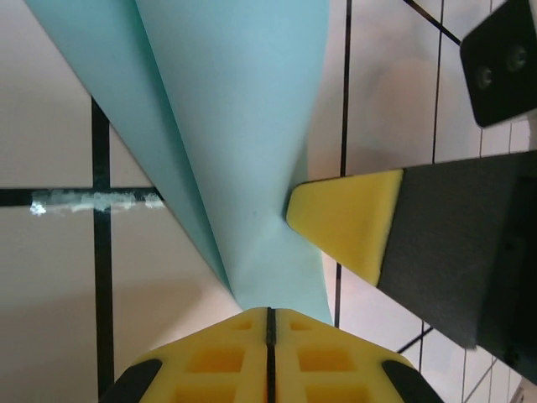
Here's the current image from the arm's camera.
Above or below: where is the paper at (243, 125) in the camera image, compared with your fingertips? Above
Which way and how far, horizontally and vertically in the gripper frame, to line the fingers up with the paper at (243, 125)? Left 0.9 cm; up 4.8 cm
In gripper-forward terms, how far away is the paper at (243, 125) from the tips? 3.4 cm
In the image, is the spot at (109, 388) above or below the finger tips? Below
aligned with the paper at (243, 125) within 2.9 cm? No
